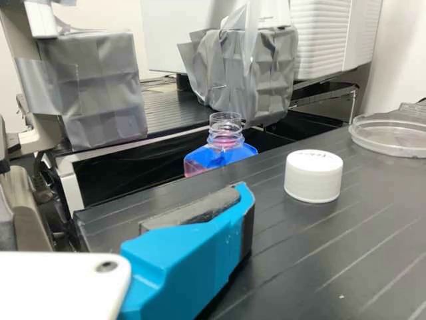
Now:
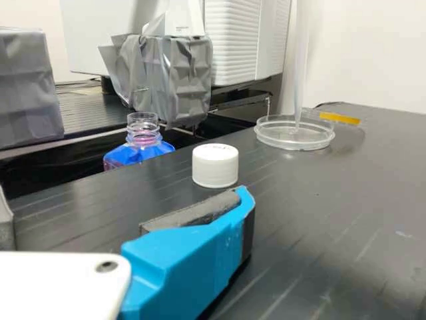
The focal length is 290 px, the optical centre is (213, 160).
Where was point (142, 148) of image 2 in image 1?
[224, 150]
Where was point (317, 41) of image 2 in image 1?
[417, 23]
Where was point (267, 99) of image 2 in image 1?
[353, 92]
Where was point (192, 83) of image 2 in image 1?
[273, 78]
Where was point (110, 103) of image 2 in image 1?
[186, 101]
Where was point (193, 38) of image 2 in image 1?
[278, 29]
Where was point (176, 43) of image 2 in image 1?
[260, 35]
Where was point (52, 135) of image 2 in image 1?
[137, 134]
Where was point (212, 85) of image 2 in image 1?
[295, 79]
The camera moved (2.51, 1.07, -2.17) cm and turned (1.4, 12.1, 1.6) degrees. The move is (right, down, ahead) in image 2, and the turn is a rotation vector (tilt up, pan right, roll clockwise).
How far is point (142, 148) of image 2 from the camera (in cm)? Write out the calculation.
Same point in image 1: (224, 150)
Lens distortion: small
Corrected for the turn = (224, 150) rotated by (-1.4, -12.1, -1.6) degrees = (162, 158)
Shift in x = 162 - 142 = 20 px
Pixels from centre = 162 - 213 = -51 px
Depth = (focal length × move right - pixels from centre × move ahead) / shift = (290 × 2.51 - (-51) × (-2.17)) / 20 = (727.9 - 110.67) / 20 = 617.23 / 20 = 30.9 cm
